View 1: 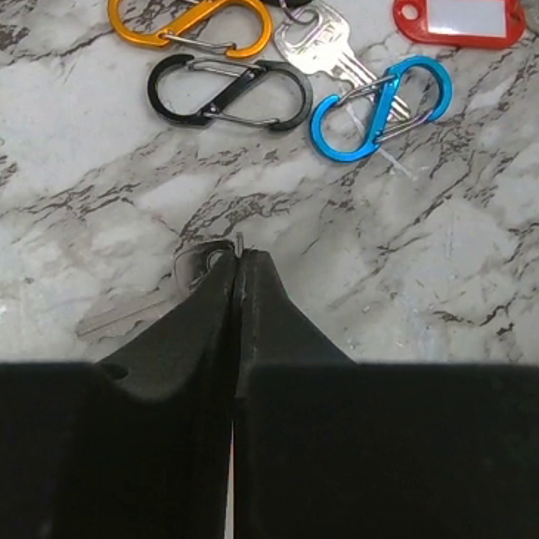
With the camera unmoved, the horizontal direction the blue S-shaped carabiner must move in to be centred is left.
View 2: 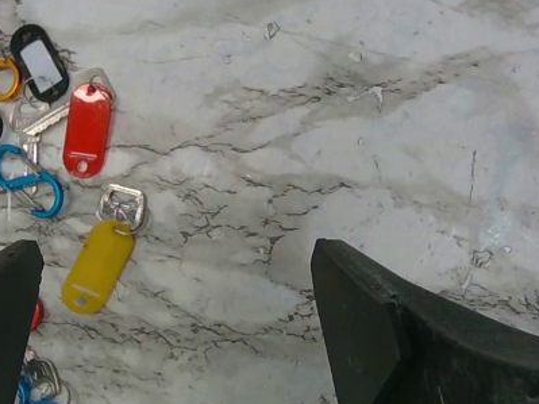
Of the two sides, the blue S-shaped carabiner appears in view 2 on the left.
